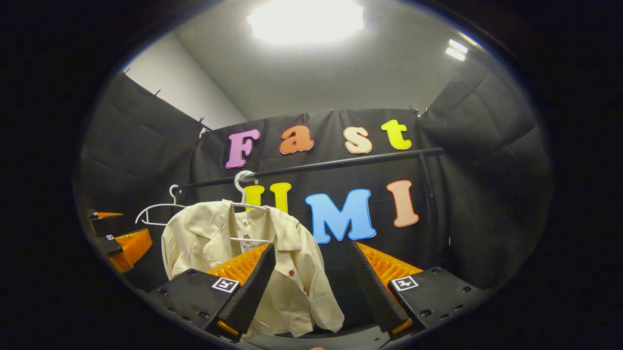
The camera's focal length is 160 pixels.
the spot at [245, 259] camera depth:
10.6 cm
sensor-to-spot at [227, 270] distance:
8.3 cm
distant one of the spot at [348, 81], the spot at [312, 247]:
the spot at [348, 81]
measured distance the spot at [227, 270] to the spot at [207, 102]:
243.3 cm
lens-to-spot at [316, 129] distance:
101.8 cm
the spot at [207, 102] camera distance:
156.6 cm
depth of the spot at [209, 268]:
24.3 cm
